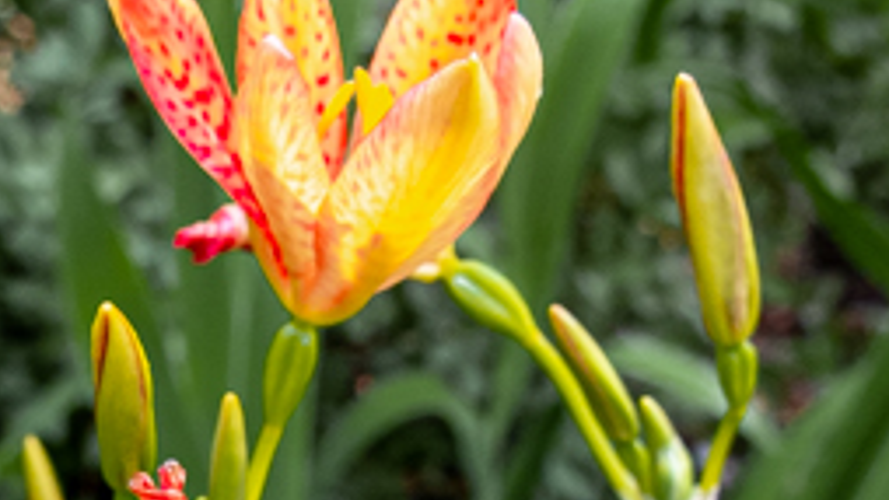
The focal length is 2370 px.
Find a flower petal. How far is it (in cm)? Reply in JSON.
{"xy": [169, 50], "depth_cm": 19.1}
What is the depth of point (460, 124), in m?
0.179
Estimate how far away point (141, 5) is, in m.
0.189
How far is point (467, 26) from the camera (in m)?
0.200
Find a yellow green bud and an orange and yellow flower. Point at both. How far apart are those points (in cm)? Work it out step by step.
Yellow green bud: pixel (712, 222), depth ≈ 20.1 cm
Orange and yellow flower: pixel (302, 103), depth ≈ 18.7 cm
Difference across the image ≈ 3.5 cm
Depth difference = 20.1 − 18.7 = 1.4 cm
Distance = √(difference across the image² + depth difference²) = √(3.5² + 1.4²) = 3.8 cm
